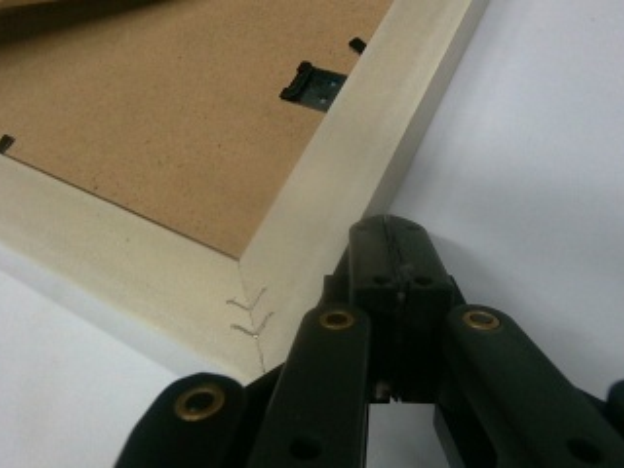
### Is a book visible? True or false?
false

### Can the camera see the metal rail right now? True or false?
false

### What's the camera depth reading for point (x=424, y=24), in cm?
roughly 12.3 centimeters

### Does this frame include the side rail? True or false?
true

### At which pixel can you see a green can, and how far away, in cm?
not in frame

